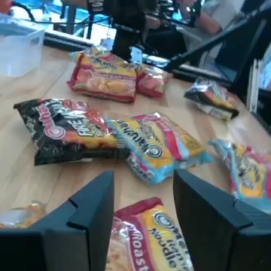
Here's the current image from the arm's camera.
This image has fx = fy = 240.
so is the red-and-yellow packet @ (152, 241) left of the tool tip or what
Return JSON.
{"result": false}
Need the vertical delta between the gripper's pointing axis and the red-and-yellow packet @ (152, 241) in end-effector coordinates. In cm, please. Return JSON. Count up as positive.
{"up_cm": -9.8}
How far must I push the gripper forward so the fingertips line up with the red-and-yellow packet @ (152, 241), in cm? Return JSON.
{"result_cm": 6.8}
